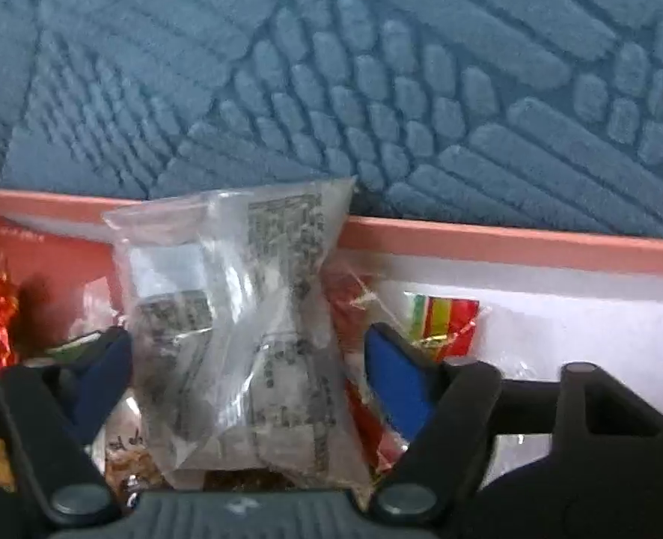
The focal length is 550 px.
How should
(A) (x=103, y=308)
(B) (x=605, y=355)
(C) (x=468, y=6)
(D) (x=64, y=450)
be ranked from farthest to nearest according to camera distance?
(A) (x=103, y=308)
(B) (x=605, y=355)
(C) (x=468, y=6)
(D) (x=64, y=450)

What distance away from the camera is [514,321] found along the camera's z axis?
162 millimetres

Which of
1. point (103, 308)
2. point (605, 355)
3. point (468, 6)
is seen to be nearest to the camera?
point (468, 6)

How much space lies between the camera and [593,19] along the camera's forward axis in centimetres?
11.0

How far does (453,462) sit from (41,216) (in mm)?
212

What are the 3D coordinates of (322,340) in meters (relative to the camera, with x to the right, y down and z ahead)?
(-0.002, 0.017, 0.128)

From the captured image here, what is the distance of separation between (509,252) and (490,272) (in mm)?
10

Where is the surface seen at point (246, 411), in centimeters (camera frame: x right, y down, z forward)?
(-1.9, 3.3, 12.4)

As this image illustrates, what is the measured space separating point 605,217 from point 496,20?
67 millimetres

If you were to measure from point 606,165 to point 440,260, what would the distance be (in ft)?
0.19

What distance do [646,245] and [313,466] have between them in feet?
0.36

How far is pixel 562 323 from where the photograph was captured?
6.20 inches

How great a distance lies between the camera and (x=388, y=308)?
0.563 ft

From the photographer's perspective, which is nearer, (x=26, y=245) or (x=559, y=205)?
(x=559, y=205)

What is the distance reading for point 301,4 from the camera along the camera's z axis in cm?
12.4

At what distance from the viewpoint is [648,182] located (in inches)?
5.42

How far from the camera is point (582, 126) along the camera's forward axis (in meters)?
0.13

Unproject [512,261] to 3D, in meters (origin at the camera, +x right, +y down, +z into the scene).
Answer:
(0.055, -0.002, 0.163)

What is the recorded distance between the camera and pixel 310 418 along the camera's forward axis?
12.5 cm

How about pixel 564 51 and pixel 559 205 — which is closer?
pixel 564 51

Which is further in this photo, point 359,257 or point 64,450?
point 359,257

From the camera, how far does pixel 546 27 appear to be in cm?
11.5
